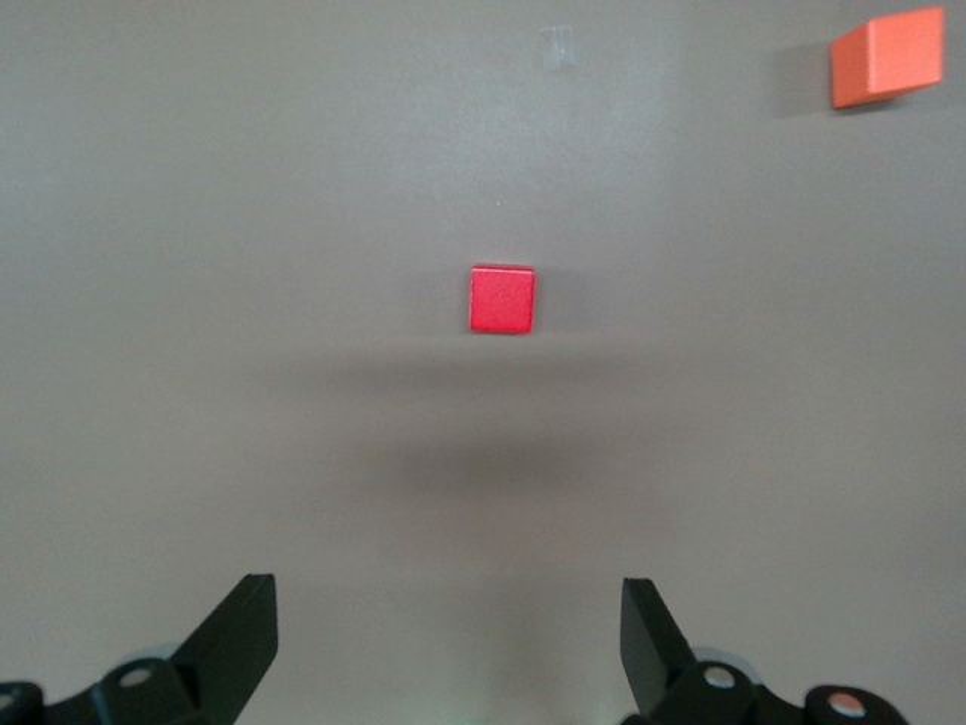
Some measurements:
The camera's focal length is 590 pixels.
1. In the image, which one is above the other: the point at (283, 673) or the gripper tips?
The gripper tips
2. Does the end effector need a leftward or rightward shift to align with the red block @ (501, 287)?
Right
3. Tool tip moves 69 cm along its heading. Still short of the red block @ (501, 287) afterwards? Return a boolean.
False
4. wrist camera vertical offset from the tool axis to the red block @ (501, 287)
Up by 9.9 cm
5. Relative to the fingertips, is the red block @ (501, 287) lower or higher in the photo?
Higher
